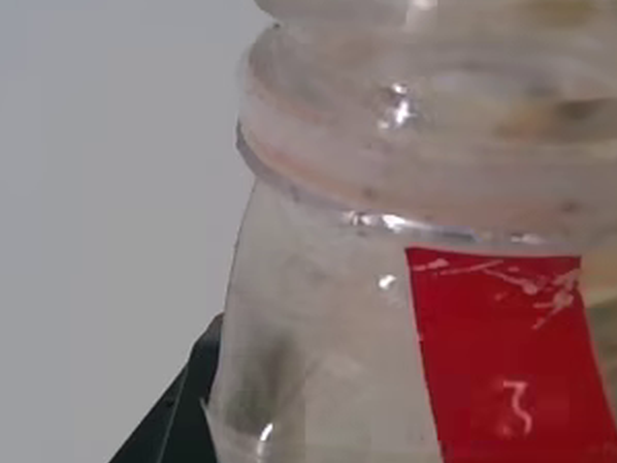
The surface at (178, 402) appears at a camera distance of 7.5 cm.
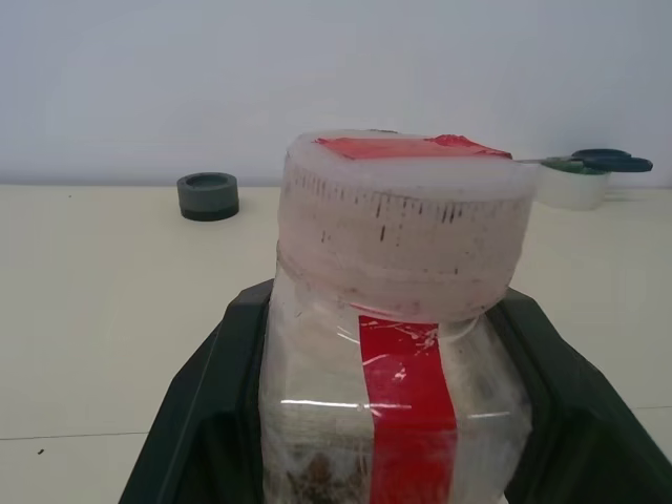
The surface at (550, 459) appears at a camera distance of 6.2 cm.
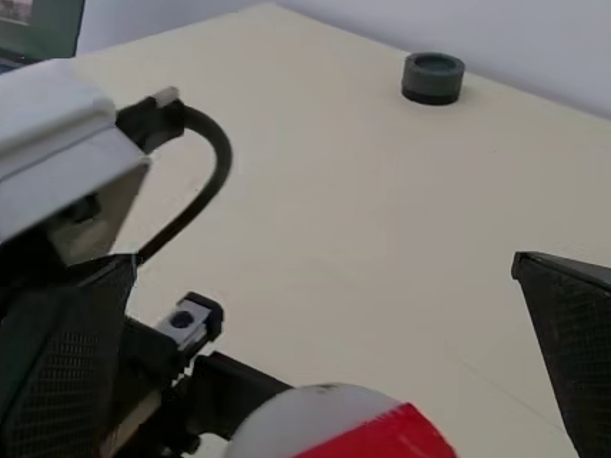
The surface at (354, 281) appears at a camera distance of 39.3 cm.
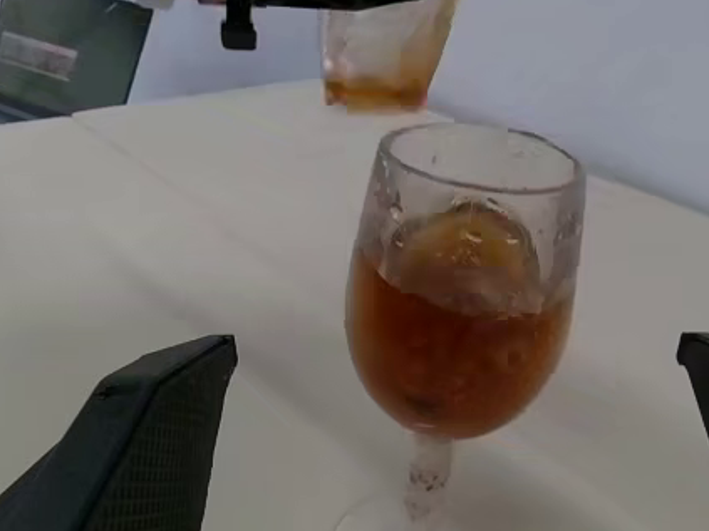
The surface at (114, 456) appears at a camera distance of 6.6 cm.
